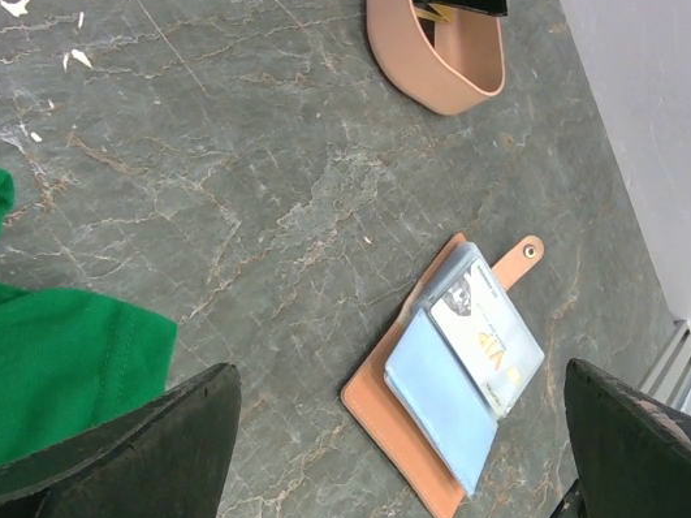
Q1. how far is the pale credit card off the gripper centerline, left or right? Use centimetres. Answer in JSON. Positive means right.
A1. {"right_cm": 4.8}

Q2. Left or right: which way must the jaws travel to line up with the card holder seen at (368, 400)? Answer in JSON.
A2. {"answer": "left"}

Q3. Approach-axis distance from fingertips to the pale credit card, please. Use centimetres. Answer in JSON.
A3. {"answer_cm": 13.1}

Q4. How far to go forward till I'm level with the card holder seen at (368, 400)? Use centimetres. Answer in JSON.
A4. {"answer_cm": 6.5}

